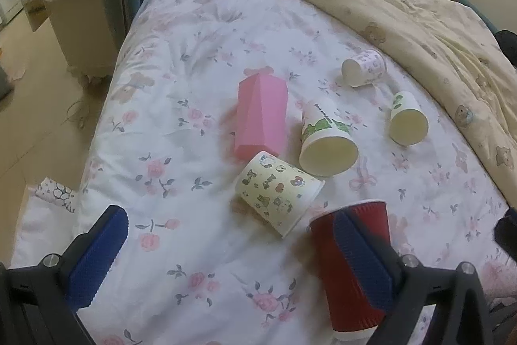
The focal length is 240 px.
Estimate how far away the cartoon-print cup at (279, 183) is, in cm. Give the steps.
Physical size ≈ 5.6 cm
Endpoints: (257, 212), (293, 166)
Size in the image = √((293 − 257)² + (212 − 166)²) = 58 px
Depth = focal length × physical size ÷ size in the image = 240 × 5.6 ÷ 58 = 23.2 cm
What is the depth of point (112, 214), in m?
0.097
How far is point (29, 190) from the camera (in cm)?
52.1
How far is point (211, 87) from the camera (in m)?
0.344
